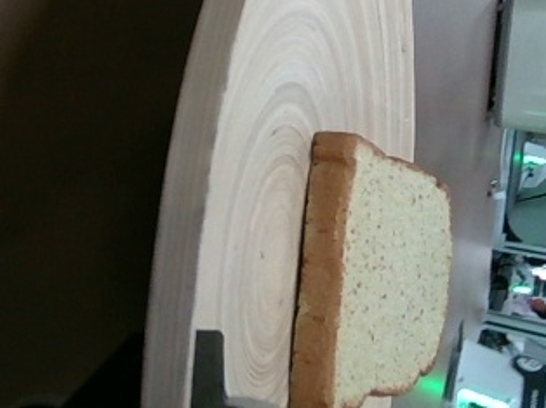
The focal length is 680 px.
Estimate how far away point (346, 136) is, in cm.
23.6
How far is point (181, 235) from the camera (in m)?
0.107
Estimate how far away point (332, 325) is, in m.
0.225
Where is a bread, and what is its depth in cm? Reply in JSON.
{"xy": [374, 254], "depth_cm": 24.5}
